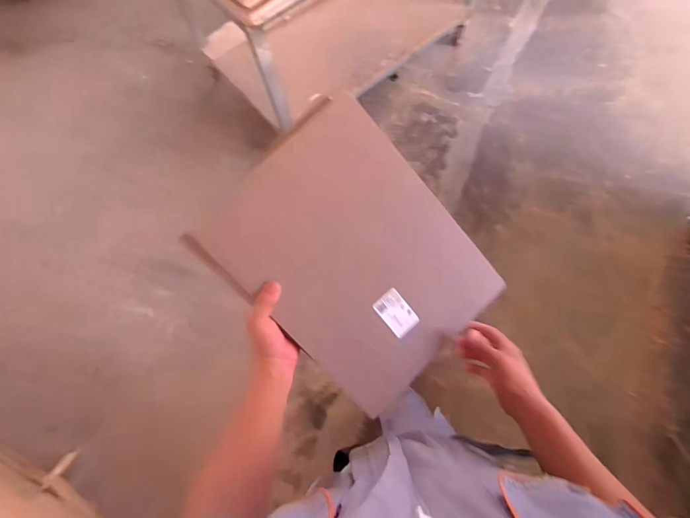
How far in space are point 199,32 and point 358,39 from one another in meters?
1.007

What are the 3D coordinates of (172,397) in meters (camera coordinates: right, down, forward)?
(-0.813, 0.651, 1.805)

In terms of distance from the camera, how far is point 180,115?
2413mm

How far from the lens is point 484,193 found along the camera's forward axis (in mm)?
1808

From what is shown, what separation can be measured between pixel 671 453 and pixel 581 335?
1.352ft

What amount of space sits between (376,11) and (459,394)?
5.858 feet

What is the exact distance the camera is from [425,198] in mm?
523

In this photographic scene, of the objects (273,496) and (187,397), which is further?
(187,397)

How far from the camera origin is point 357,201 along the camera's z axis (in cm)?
53.5

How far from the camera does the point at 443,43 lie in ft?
7.729

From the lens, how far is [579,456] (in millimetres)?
440

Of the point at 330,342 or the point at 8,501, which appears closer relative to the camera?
the point at 330,342

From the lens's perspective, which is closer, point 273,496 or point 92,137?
point 273,496

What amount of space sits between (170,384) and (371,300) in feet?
5.307

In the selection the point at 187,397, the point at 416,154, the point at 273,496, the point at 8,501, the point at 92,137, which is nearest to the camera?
the point at 273,496

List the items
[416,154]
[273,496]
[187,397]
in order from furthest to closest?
1. [416,154]
2. [187,397]
3. [273,496]

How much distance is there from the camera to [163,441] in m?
1.813

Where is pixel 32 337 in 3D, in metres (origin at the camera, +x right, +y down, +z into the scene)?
(-1.530, 0.384, 1.881)

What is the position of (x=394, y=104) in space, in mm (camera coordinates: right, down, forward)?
(300, -943, 2336)

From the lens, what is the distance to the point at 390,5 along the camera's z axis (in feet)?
6.098

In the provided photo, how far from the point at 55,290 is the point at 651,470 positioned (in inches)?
100.01

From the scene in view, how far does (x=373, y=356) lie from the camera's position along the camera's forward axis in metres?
0.541

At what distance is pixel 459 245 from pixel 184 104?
2448 millimetres
